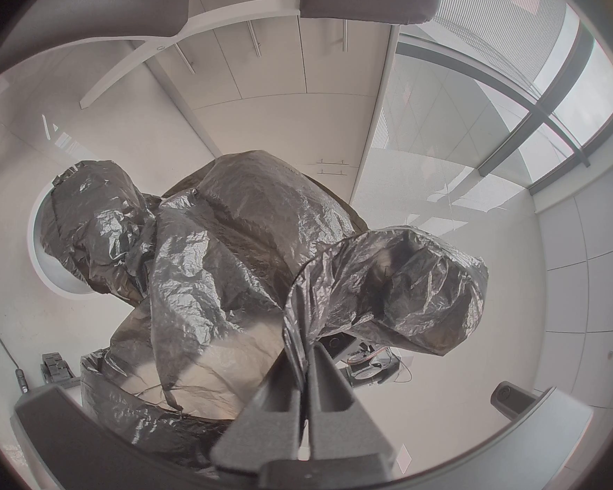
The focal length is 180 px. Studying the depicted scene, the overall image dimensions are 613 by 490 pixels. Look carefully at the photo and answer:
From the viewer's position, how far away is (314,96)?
47.7 centimetres

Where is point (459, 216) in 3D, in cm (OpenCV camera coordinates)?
(115.1, -21.8, 111.4)

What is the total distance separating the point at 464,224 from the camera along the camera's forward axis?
1.094 meters

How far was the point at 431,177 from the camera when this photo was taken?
122.2 centimetres

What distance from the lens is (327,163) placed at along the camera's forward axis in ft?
2.641

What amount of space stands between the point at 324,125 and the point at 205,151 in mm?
623

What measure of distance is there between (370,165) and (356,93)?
3.011ft

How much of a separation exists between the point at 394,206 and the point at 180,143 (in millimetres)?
1296

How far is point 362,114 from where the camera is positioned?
52.1cm

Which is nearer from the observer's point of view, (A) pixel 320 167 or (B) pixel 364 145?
(B) pixel 364 145

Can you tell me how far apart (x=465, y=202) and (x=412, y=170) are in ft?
1.654

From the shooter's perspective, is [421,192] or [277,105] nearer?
[277,105]

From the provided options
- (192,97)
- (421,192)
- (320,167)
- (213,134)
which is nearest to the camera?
(192,97)

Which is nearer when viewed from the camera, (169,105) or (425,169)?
(169,105)

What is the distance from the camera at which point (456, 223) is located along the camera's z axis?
110.3cm

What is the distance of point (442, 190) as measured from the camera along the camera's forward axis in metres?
1.184

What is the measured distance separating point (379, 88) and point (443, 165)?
1.265m

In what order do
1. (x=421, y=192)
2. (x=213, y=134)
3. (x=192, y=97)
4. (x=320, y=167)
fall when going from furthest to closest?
(x=421, y=192)
(x=320, y=167)
(x=213, y=134)
(x=192, y=97)

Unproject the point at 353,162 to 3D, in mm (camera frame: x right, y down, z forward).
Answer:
(214, -374, 772)

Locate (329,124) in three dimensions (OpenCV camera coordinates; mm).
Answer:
(85, -439, 584)

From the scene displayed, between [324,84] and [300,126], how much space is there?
0.191 metres

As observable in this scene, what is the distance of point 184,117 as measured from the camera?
59.9 cm

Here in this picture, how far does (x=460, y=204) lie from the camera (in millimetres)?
1139
